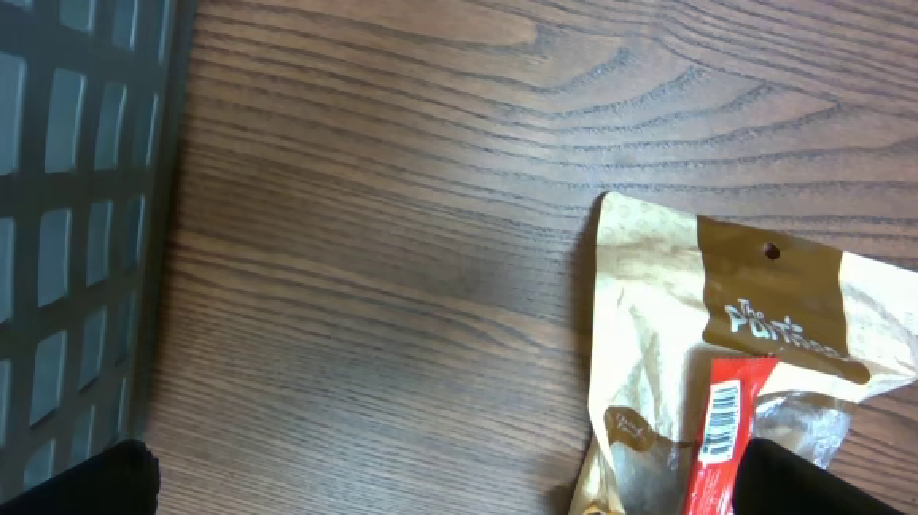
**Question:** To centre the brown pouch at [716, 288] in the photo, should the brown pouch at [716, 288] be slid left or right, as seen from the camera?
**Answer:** left

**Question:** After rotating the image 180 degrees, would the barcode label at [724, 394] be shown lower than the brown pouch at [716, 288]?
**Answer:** no

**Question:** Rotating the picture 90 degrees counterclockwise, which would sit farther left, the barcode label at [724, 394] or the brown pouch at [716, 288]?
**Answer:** the brown pouch

